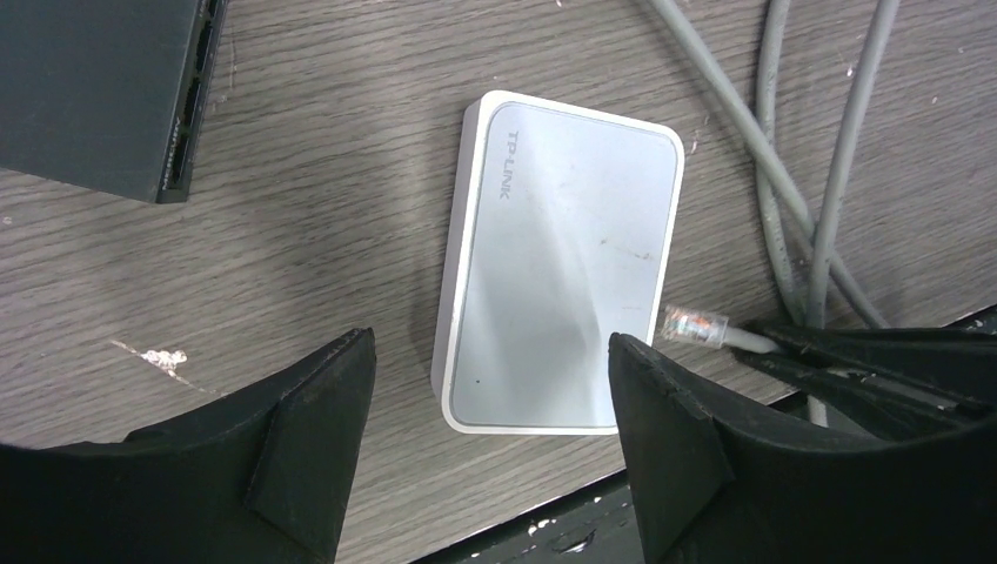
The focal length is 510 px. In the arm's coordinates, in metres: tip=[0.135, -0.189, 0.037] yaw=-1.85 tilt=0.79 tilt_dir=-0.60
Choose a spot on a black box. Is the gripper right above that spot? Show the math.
Black box: pixel (108, 59)
Where the gripper would land: (485, 342)
Error right in the image: about -0.091 m
Error up in the image: about 0.073 m
Image right, in the arm's axes = (cos(yaw), sin(yaw)) = (cos(-1.85), sin(-1.85)) = (-0.276, -0.961)
Image up, in the arm's axes = (-sin(yaw), cos(yaw)) = (0.961, -0.276)
Move = error right * image right + error up * image up = -0.091 * (-0.276, -0.961) + 0.073 * (0.961, -0.276) = (0.095, 0.067) m
New position = tip + move = (0.135, -0.189) + (0.095, 0.067) = (0.230, -0.122) m
Length of the move = sqrt(0.095^2 + 0.067^2) = 0.116 m
Lined up (within 0.02 m)? 0.116 >= 0.02, so no
